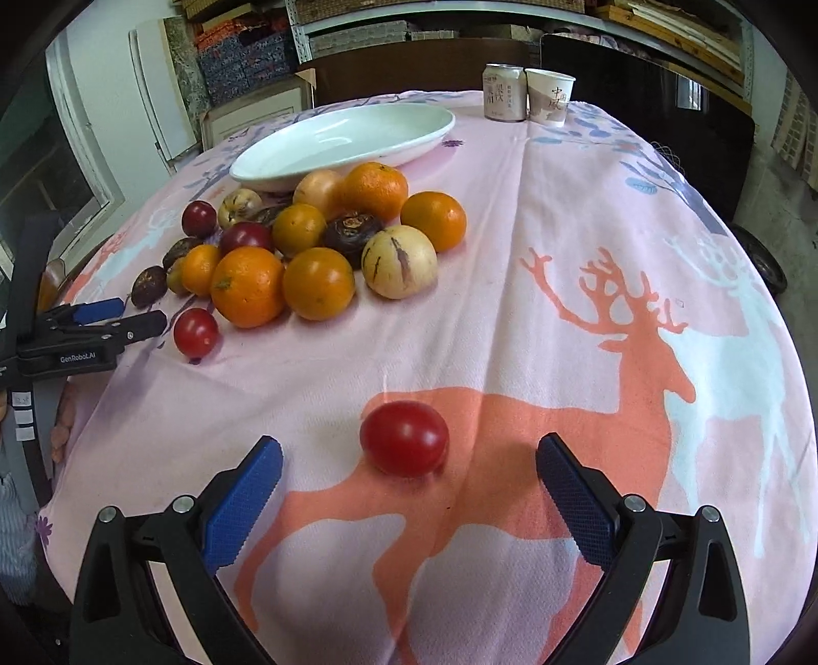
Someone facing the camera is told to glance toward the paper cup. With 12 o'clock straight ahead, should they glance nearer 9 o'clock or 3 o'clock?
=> 9 o'clock
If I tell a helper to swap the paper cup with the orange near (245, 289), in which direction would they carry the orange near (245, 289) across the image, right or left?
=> right
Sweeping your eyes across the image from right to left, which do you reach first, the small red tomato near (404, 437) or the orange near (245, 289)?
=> the small red tomato
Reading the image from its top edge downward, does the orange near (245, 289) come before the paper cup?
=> no
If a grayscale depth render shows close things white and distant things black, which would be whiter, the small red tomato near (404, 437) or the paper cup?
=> the small red tomato
